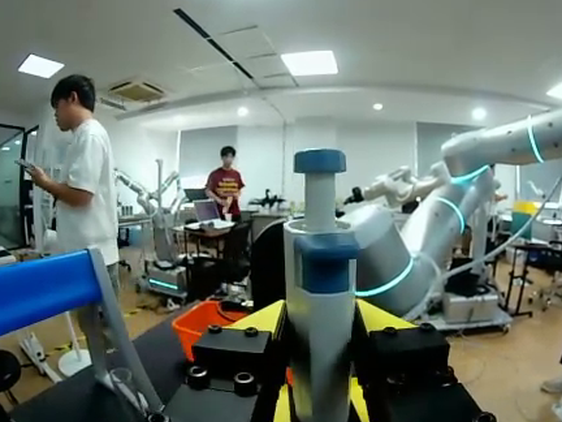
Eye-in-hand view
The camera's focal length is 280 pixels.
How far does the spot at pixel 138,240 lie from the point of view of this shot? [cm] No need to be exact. Roughly 419 cm from the viewpoint.
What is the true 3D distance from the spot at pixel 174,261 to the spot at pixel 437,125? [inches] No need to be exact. Approximately 200 in.
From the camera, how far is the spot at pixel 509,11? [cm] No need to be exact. Looks like 119 cm.
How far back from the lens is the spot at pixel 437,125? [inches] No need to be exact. Roughly 181 in.
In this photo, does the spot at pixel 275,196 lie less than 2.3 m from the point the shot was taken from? No.
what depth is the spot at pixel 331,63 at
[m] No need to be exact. About 2.86 m from the camera.
